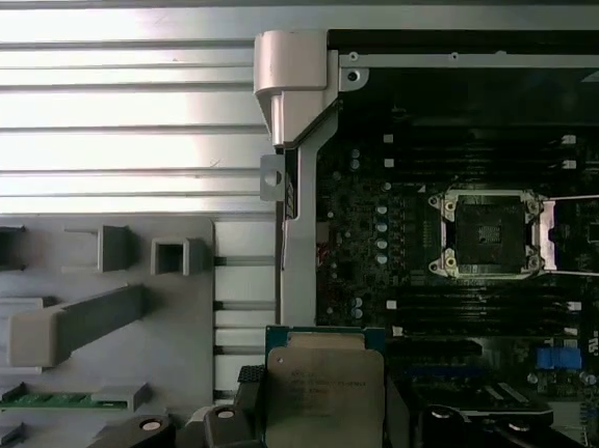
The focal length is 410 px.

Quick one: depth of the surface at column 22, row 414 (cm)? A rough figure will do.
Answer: 36 cm.
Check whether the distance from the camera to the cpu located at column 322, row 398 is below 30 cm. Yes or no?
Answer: Yes.
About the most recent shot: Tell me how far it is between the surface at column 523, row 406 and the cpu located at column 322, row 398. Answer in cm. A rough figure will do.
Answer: 20 cm.
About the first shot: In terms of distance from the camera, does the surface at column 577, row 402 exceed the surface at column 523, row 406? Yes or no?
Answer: Yes.
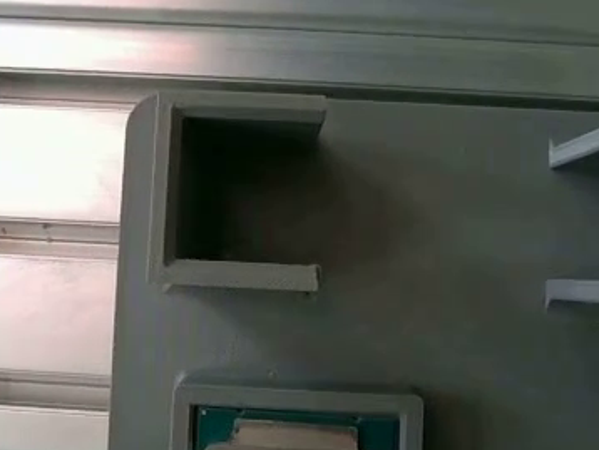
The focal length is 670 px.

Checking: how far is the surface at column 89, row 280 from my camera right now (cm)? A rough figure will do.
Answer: 17 cm.
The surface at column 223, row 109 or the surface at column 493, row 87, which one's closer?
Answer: The surface at column 223, row 109.
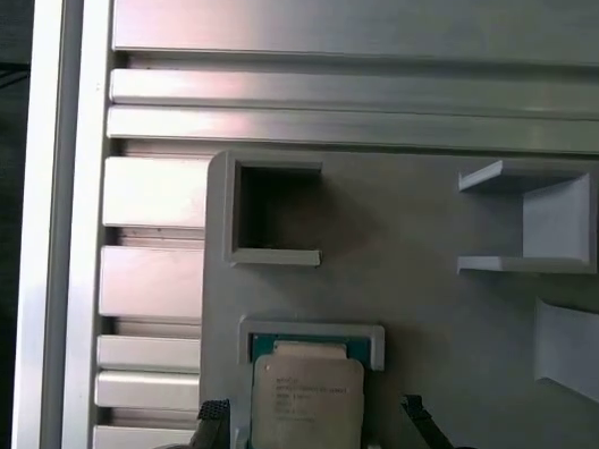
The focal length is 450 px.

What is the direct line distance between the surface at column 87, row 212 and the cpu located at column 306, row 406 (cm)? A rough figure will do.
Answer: 13 cm.
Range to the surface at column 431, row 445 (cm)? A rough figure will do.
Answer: 11 cm.
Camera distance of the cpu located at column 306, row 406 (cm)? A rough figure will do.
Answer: 17 cm.
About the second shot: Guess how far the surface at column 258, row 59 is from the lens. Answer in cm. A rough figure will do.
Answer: 18 cm.
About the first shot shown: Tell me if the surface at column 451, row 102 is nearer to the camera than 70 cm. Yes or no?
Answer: Yes.
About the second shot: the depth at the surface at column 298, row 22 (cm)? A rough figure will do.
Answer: 18 cm.
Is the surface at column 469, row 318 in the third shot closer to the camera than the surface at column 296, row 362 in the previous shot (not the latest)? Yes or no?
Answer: No.
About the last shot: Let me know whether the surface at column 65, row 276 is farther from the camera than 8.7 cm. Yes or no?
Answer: Yes.
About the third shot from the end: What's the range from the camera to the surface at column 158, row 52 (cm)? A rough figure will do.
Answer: 38 cm.
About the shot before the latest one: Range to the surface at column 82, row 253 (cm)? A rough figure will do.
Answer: 17 cm.
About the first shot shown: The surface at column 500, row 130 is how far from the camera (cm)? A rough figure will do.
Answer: 35 cm.
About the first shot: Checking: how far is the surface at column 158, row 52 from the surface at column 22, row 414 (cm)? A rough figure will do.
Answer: 35 cm.
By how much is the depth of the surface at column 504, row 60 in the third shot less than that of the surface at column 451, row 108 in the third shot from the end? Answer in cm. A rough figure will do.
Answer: 10 cm.
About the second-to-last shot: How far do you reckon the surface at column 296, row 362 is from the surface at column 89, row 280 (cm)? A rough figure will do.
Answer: 6 cm.
